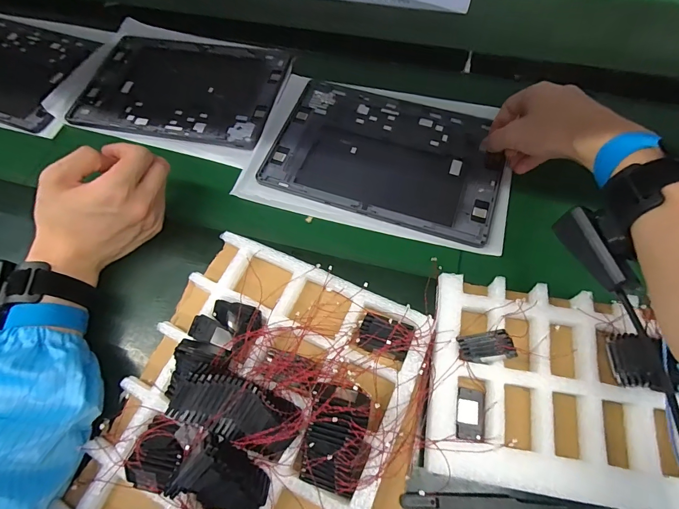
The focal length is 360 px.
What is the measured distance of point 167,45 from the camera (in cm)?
51.9

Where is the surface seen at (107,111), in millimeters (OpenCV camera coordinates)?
(-301, -185, 472)

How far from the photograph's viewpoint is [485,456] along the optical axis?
25.9cm

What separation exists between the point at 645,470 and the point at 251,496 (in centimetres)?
27.5

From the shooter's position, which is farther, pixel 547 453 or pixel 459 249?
pixel 459 249

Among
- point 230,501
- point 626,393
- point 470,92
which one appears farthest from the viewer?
point 470,92

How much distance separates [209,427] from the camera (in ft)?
0.821

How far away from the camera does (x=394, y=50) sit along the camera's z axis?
19.01 inches

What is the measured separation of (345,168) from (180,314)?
0.231 meters

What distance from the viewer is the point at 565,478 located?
0.254 m

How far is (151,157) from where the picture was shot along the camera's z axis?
0.341 m

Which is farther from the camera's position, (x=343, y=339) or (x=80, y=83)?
(x=80, y=83)

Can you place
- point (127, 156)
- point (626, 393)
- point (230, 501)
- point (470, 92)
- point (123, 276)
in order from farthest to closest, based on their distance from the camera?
point (470, 92), point (123, 276), point (127, 156), point (626, 393), point (230, 501)

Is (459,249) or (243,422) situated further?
(459,249)

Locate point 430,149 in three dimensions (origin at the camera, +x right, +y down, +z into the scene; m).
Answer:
(0.106, -0.122, 0.422)

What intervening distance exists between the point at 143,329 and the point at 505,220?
0.369m

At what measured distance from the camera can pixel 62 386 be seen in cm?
26.9

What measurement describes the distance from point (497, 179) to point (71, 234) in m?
0.413

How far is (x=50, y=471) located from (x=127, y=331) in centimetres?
11.7

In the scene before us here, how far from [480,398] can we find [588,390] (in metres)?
0.079

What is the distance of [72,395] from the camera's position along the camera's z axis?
0.269 m

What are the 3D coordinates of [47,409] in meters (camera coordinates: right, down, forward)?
(-0.208, 0.110, 0.259)

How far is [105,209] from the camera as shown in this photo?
31.0 cm
